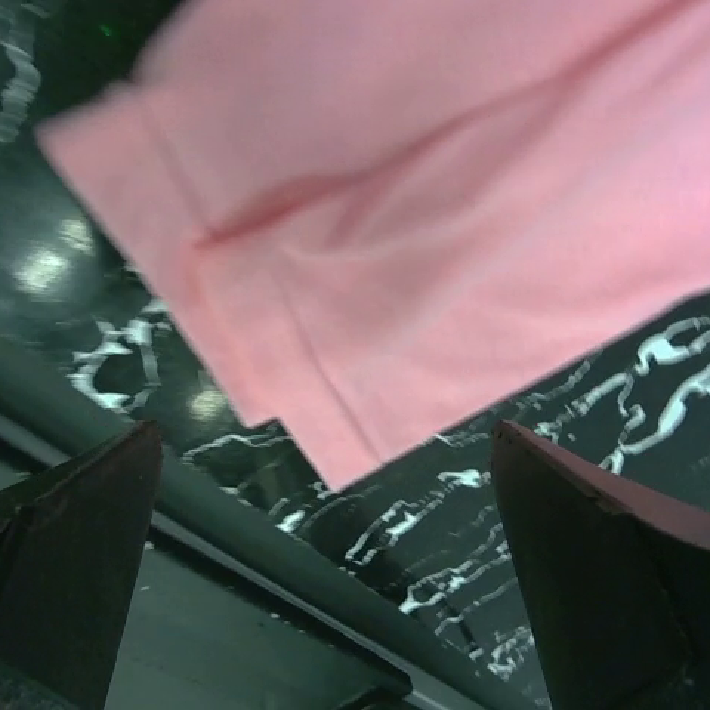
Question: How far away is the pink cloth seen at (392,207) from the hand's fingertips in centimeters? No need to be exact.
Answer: About 7 centimetres

